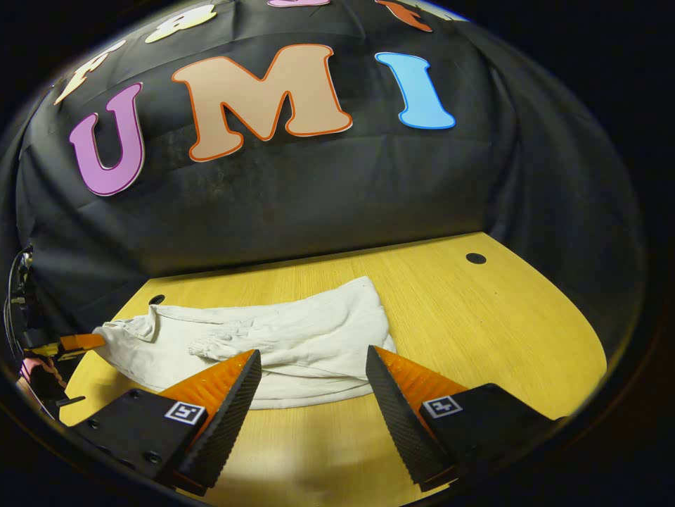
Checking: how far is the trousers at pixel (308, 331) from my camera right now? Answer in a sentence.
I'd say 30.6 cm.
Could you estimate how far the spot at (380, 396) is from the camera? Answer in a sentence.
I'd estimate 10.8 cm.
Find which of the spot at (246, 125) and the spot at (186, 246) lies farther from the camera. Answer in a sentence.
The spot at (186, 246) is further away.
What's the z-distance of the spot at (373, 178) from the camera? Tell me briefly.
50.4 cm or so.
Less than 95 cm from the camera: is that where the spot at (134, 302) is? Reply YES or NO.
YES
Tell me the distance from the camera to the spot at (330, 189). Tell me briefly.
Close to 50.7 cm.
